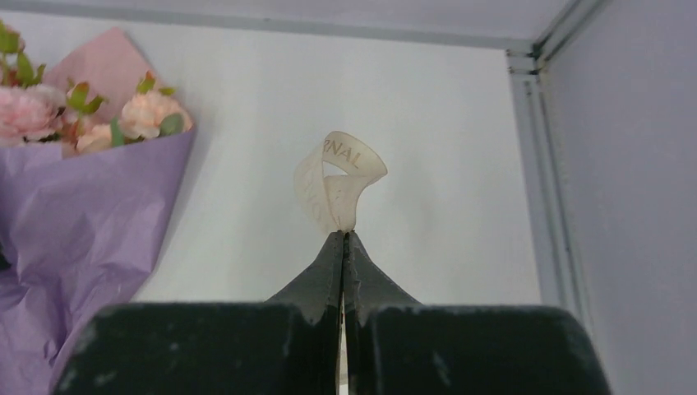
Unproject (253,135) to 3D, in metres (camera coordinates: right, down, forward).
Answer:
(-0.108, -0.073, 0.410)

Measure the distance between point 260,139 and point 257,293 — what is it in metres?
0.17

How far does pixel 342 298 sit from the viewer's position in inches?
3.45

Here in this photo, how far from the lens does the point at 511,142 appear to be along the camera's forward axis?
43.9 centimetres

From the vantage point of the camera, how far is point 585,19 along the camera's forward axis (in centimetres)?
44.1

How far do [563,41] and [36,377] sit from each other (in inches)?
26.99

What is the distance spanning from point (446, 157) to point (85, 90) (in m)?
0.39

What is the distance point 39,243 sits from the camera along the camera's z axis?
0.994ft

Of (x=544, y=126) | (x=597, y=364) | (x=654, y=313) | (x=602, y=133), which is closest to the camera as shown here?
(x=597, y=364)

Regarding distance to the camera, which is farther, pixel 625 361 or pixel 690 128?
pixel 625 361

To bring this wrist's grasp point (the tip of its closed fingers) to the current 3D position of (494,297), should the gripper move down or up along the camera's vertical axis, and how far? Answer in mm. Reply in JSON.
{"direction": "down", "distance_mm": 89}

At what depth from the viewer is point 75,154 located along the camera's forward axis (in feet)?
1.09

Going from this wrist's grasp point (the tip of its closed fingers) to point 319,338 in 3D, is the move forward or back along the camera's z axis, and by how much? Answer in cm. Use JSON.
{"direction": "back", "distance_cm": 10.4}

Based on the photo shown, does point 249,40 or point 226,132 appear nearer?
point 226,132

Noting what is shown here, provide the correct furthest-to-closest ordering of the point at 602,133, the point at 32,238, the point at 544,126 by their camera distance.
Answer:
the point at 544,126 > the point at 602,133 > the point at 32,238

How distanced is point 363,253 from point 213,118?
35.3 centimetres

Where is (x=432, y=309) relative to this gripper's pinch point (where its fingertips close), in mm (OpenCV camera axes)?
(10, -6, -116)

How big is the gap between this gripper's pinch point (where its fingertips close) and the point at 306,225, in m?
0.23

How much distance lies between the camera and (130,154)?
1.084 feet

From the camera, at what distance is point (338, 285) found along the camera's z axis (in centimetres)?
9.0

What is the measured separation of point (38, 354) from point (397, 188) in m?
0.36

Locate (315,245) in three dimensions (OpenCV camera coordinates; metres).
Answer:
(-0.033, 0.049, 0.372)

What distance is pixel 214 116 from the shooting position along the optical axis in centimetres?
41.4

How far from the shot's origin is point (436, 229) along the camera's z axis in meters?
0.40

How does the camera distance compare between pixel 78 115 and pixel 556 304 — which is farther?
pixel 556 304

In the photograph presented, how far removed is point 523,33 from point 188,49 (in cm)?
44.9

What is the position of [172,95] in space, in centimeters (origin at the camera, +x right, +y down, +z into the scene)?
(-20.6, -12.1, 41.7)
